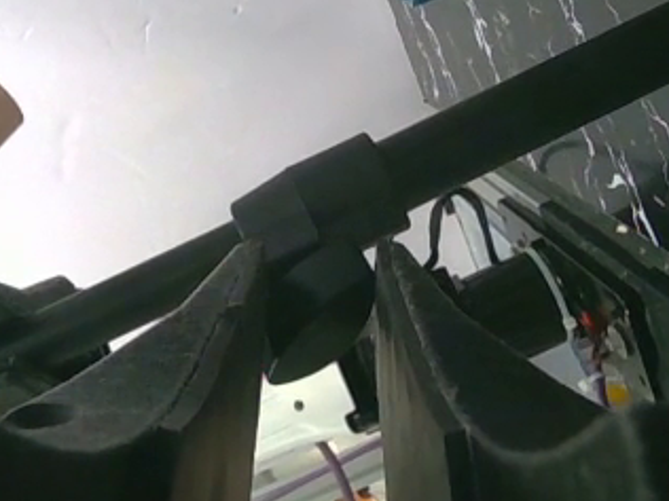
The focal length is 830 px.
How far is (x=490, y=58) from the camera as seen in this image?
0.48 m

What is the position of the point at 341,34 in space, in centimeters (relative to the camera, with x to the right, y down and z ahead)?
(0.7, -19.9, 75.1)

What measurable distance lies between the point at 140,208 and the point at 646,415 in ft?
2.55

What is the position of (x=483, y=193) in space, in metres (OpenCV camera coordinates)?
(0.115, -0.045, 0.638)

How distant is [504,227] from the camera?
60.3 centimetres

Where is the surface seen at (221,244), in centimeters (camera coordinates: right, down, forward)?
(-2.3, -0.2, 16.7)

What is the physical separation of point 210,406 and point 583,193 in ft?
1.25

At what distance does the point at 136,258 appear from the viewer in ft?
2.63

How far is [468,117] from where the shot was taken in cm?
16.2

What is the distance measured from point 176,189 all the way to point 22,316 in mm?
621

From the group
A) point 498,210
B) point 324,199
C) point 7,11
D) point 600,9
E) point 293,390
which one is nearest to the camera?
point 324,199

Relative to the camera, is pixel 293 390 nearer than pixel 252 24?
Yes

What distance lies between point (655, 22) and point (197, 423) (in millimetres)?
133

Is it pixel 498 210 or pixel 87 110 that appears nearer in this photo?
pixel 498 210

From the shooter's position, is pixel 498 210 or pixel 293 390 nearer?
pixel 293 390

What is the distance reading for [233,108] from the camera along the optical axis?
0.76 meters

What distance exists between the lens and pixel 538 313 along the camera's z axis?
50.6 centimetres

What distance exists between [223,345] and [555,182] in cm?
39.9

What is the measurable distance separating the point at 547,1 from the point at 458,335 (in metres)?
0.30

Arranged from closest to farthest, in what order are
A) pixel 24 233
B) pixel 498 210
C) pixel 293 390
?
1. pixel 293 390
2. pixel 498 210
3. pixel 24 233

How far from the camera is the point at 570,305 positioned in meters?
0.51

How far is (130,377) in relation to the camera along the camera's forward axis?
0.09 metres

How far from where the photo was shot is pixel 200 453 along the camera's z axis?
78 mm
